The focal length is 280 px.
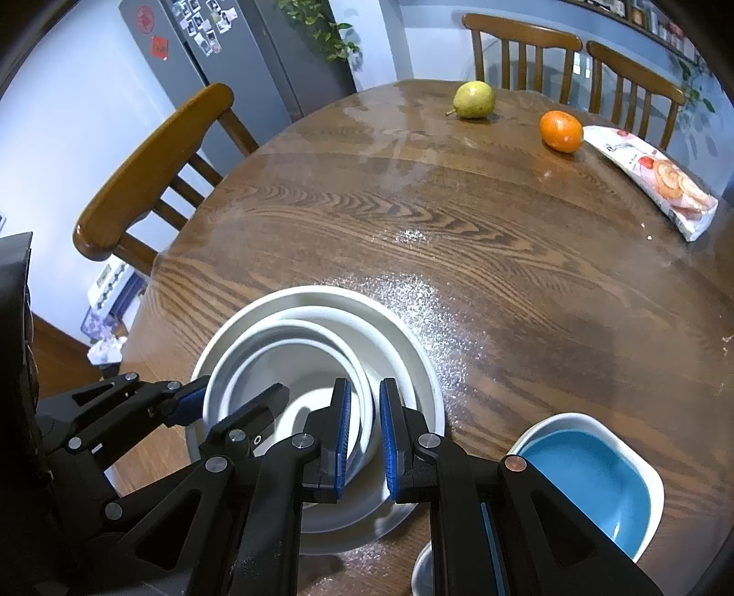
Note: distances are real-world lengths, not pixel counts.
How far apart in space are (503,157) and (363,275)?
0.219m

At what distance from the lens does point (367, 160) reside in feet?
0.977

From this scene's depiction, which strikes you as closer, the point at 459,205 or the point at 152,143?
the point at 459,205

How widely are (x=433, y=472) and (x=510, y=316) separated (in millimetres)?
145

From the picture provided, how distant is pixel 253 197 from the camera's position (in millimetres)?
316

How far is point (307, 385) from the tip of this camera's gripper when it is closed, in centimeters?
4.1

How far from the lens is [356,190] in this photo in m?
0.275

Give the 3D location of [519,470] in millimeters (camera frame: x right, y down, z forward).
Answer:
(45, 45, 64)

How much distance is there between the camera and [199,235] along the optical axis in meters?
0.312

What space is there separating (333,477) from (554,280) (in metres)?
0.207

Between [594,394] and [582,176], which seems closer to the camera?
[594,394]

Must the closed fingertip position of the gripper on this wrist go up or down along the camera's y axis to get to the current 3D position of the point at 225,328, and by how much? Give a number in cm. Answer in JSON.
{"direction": "up", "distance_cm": 2.8}

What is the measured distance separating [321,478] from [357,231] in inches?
8.42

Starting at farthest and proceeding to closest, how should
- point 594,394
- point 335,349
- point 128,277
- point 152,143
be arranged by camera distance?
point 128,277
point 152,143
point 594,394
point 335,349

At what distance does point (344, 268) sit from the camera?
9.04 inches

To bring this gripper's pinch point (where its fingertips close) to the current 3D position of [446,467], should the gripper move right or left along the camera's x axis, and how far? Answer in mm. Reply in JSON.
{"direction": "right", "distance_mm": 22}

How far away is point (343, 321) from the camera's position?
140 millimetres

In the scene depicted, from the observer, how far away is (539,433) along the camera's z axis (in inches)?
4.75

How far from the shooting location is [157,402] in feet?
0.336

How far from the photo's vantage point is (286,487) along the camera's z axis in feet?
0.199

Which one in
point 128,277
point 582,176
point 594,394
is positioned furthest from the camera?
point 128,277

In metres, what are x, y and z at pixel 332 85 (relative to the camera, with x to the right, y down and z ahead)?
(-0.146, -1.041, 0.977)

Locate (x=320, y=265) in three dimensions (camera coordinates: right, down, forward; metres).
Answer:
(-0.037, -0.041, 0.237)

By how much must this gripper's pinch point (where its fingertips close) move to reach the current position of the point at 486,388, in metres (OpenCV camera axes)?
(0.076, 0.010, 0.035)

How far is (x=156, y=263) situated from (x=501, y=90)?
0.636m

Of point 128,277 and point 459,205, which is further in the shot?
point 128,277

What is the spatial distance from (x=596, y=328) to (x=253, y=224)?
343 mm
